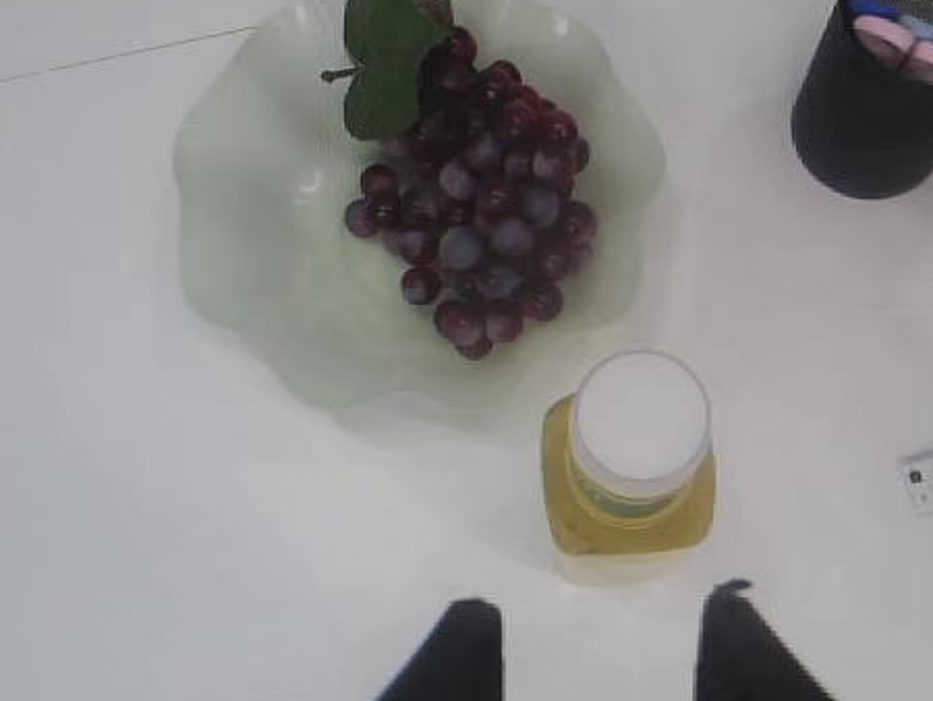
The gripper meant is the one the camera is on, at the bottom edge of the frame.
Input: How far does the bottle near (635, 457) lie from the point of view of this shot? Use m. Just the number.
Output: 0.278
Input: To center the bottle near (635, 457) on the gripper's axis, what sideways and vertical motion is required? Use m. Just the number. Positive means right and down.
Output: [+0.012, +0.041]
